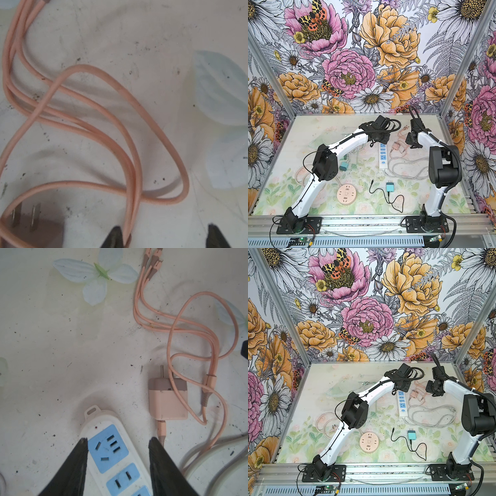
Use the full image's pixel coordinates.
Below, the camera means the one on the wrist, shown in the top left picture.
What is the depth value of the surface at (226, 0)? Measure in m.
0.130 meters

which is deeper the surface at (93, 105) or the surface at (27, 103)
The surface at (27, 103)

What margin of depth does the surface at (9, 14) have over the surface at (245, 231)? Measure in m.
0.039 meters

